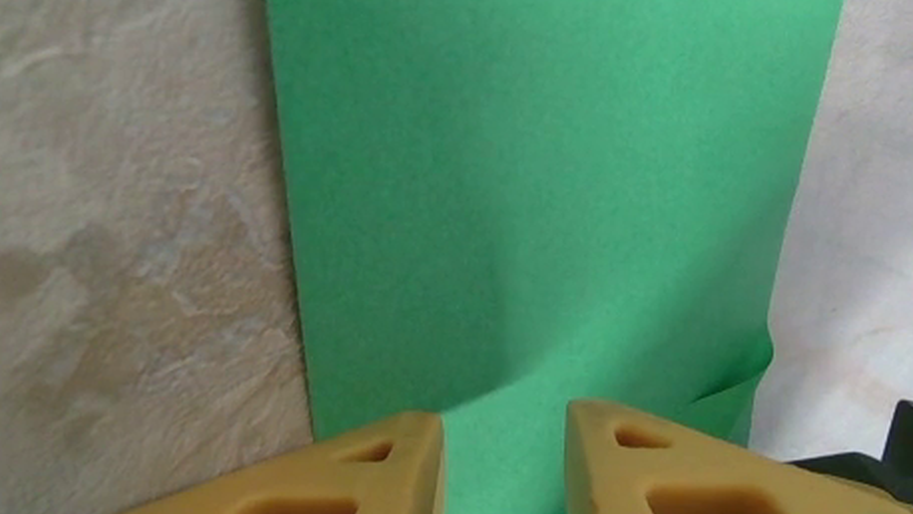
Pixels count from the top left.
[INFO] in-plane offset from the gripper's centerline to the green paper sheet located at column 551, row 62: right 6 mm / up 44 mm
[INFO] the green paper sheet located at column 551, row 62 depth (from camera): 82 mm
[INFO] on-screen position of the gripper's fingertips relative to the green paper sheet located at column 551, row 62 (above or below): below
